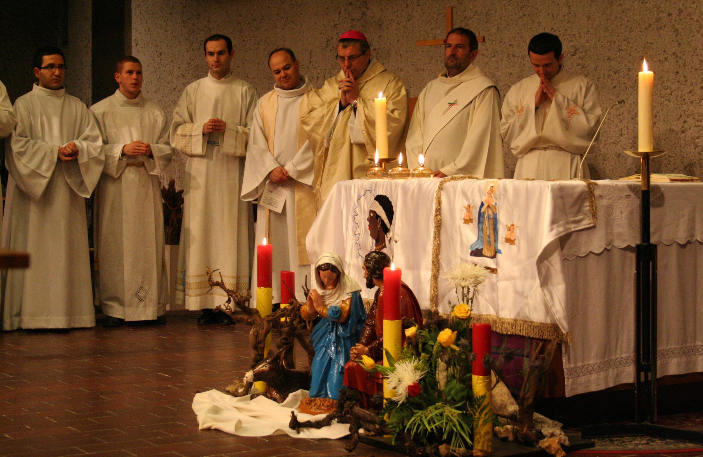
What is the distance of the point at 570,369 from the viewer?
3818mm

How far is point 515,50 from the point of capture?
7039 mm

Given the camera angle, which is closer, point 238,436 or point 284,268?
point 238,436

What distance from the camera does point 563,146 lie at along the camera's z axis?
5414 millimetres

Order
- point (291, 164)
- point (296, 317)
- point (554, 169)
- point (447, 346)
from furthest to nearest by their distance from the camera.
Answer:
point (291, 164) > point (554, 169) > point (296, 317) > point (447, 346)

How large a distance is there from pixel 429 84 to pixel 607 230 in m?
2.46

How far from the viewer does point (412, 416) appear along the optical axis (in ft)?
11.8

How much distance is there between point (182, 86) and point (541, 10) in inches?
187

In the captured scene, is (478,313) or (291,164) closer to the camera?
(478,313)

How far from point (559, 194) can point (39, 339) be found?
4465 millimetres

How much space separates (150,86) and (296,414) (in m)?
7.23

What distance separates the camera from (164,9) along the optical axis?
33.7ft

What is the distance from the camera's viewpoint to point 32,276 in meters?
7.07

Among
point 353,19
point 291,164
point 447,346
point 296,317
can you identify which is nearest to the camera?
point 447,346

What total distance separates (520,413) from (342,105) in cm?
329

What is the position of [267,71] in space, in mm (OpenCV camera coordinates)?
(-895, -1662, 9391)

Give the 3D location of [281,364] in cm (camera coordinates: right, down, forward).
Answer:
(-36, 70, 457)

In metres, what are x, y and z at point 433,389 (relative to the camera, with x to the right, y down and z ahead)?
(0.34, 0.66, 3.66)

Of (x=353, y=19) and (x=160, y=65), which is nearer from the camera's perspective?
(x=353, y=19)

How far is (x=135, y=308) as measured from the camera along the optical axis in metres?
7.33

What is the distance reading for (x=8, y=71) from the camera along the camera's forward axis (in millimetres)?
10812

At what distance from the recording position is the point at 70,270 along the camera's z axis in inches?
286

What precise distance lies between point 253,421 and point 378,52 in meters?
4.81
